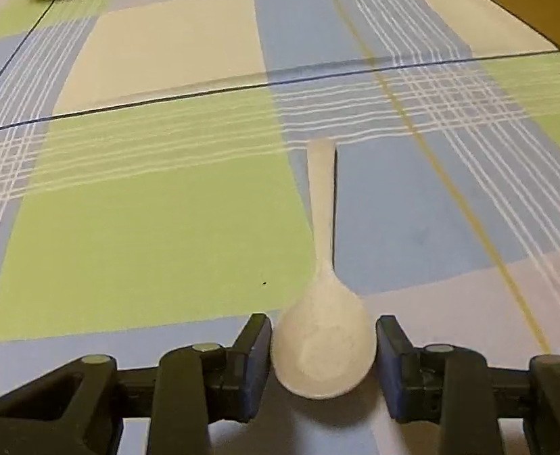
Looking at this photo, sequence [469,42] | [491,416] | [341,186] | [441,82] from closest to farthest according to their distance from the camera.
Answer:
1. [491,416]
2. [341,186]
3. [441,82]
4. [469,42]

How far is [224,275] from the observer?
0.667 feet

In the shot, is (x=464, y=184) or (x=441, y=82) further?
(x=441, y=82)

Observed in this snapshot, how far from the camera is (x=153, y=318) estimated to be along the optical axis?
19.1 centimetres

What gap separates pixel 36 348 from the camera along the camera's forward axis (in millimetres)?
182

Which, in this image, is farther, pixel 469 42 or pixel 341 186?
pixel 469 42

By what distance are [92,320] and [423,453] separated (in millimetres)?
134

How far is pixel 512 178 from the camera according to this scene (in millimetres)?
230

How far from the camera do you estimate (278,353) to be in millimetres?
158

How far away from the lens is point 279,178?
0.244 m

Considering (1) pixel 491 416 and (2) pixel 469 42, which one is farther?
(2) pixel 469 42

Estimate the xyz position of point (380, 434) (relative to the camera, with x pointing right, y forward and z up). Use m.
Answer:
(0.031, 0.150, -0.067)

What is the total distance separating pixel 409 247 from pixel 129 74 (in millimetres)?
235

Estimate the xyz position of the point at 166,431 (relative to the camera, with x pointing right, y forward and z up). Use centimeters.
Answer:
(-1.8, 7.3, -3.2)

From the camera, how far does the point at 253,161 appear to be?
25.4 cm

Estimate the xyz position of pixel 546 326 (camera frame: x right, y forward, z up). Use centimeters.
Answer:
(10.0, 16.9, -3.9)

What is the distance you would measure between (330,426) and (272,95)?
205 millimetres

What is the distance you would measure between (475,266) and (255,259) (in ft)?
0.296

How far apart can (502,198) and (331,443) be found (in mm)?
141

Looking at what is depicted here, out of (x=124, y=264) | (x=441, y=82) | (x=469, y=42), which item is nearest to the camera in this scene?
(x=124, y=264)

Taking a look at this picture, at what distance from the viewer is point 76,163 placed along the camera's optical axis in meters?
0.267

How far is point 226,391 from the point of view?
10.6cm

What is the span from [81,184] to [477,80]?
0.810 feet
